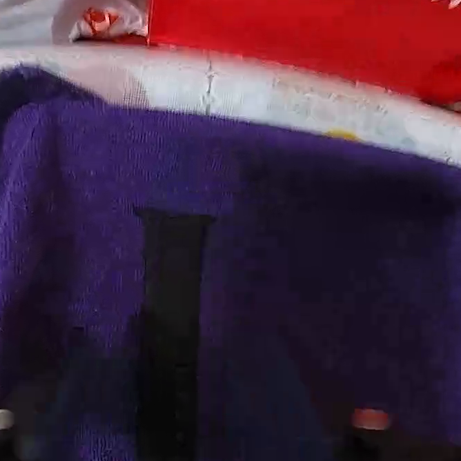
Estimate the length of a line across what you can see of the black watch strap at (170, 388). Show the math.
Actual size ~ 2.2 cm
Edge pixels: (135, 387), (197, 389)
Size in pixels = sqrt((197 - 135)**2 + (389 - 387)**2) = 62 px
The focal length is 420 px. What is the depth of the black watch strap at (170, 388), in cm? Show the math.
Distance = focal length * actual size / size in pixels = 420 * 2.2 / 62 = 14.9 cm
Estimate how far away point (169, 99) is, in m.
0.16
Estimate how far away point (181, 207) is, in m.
0.17
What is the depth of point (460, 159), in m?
0.18
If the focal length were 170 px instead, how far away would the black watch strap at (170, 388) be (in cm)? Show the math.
Distance = focal length * actual size / size in pixels = 170 * 2.2 / 62 = 6.0 cm
